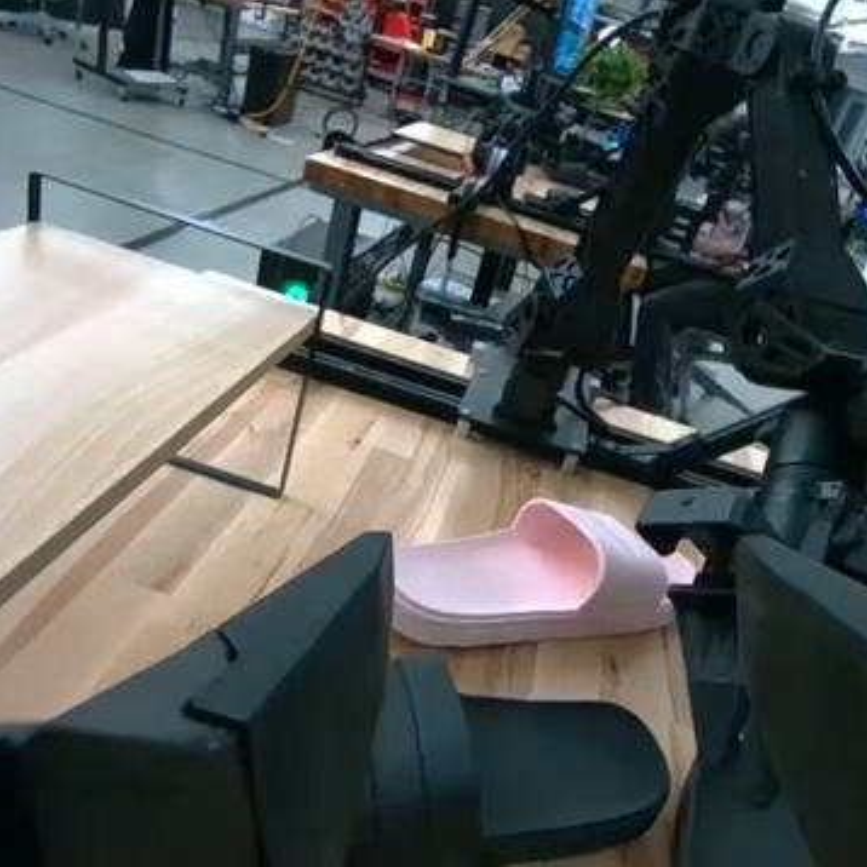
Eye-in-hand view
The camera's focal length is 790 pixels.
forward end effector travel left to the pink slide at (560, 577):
0.382 m
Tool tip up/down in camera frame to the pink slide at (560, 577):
Down
